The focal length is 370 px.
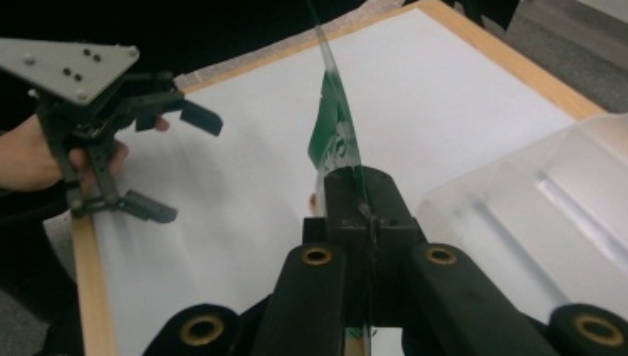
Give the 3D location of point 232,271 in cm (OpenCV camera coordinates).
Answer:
(-7.3, 8.4, 33.0)

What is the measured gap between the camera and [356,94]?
0.446 metres

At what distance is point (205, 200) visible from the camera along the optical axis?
377 mm

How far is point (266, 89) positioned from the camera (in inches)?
18.42

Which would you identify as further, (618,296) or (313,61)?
(313,61)

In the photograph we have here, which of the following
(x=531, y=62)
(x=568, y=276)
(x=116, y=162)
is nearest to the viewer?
(x=568, y=276)

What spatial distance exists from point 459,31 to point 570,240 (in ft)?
1.231

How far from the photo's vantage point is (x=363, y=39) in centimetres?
50.9

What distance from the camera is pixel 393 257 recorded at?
0.263ft

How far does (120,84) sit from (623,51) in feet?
5.965

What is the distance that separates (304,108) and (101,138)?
22.3cm

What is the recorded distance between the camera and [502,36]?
1525 millimetres

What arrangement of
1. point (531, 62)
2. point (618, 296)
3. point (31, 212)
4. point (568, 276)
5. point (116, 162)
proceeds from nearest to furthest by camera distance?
point (618, 296), point (568, 276), point (116, 162), point (31, 212), point (531, 62)

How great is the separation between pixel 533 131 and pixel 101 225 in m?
0.463

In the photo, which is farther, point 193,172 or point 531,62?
point 531,62

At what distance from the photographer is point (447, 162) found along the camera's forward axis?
1.235 feet

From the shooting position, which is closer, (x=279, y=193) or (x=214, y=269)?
(x=214, y=269)

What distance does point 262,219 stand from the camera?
35.8 cm

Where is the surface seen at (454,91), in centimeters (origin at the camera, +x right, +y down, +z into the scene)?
(16.9, -10.5, 43.5)

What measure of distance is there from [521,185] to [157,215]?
0.291m

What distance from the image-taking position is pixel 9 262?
427 mm

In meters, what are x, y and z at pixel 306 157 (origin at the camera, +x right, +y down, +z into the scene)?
(-0.008, -0.023, 0.399)

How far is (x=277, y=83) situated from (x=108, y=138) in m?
0.230
